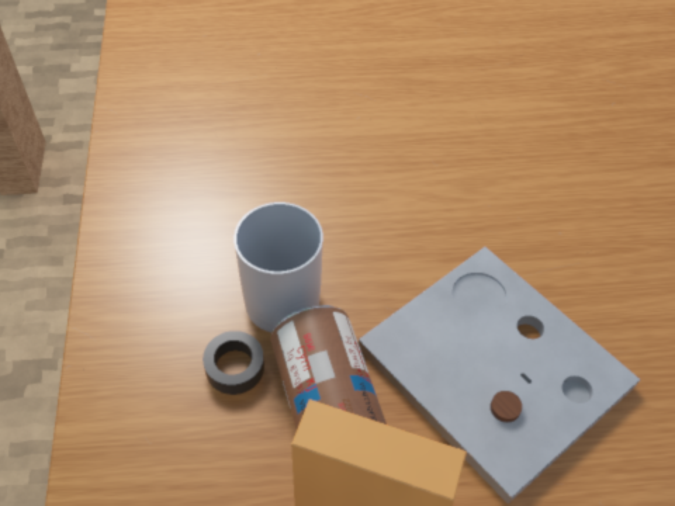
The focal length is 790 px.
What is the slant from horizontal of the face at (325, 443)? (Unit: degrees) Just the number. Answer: 0
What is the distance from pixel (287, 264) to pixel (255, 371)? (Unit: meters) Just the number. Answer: 0.114
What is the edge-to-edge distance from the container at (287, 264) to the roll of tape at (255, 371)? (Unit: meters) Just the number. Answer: 0.018
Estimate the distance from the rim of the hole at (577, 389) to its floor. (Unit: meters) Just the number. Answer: 0.009
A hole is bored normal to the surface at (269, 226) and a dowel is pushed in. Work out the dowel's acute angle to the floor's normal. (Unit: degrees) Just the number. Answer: 90
